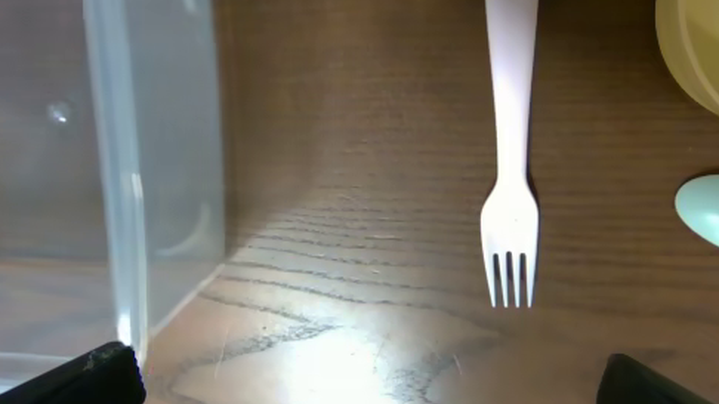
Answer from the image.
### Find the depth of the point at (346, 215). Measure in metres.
0.233 m

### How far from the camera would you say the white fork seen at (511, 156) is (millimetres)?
211 mm

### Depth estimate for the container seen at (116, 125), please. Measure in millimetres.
242 mm

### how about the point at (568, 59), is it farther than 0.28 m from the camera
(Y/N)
N

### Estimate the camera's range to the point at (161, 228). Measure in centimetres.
24.8 cm

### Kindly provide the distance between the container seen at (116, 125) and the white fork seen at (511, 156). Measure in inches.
7.6 in

